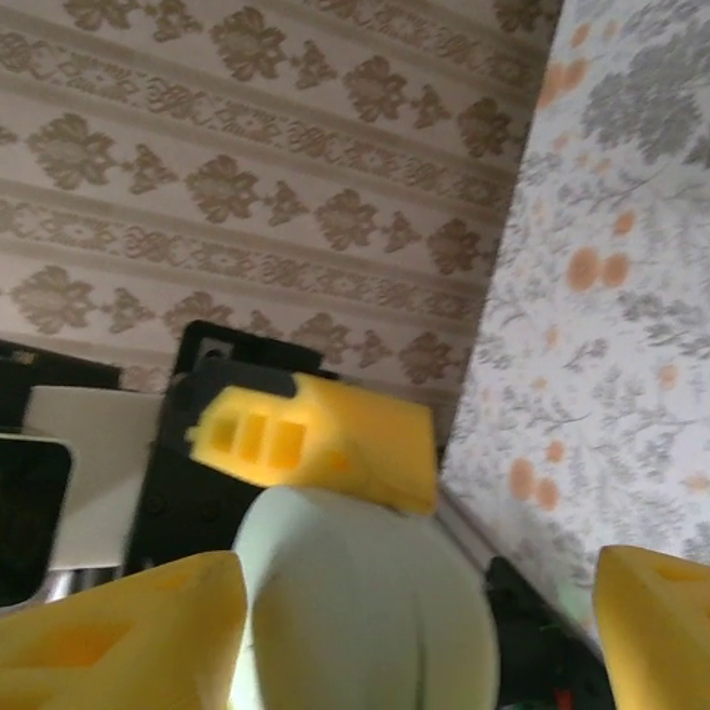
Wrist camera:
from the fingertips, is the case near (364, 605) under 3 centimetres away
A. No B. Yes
B.
